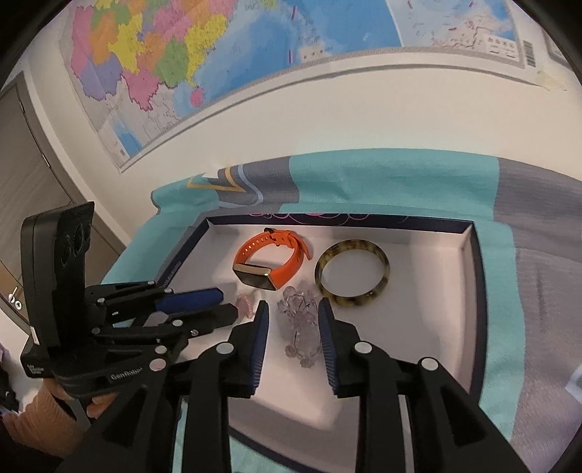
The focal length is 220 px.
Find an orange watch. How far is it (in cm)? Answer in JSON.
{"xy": [251, 275], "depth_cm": 18.7}
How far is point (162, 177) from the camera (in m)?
0.451
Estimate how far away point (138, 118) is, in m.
0.318
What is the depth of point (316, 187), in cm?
27.2
